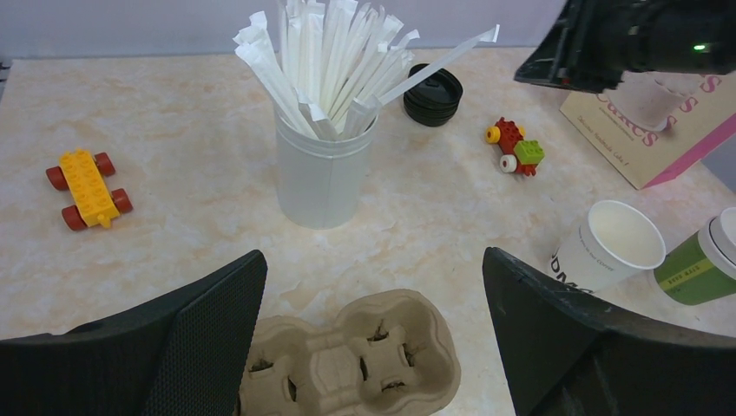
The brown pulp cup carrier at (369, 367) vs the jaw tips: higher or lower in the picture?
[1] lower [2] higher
1

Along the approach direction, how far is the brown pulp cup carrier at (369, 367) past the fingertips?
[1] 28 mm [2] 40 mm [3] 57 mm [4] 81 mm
1

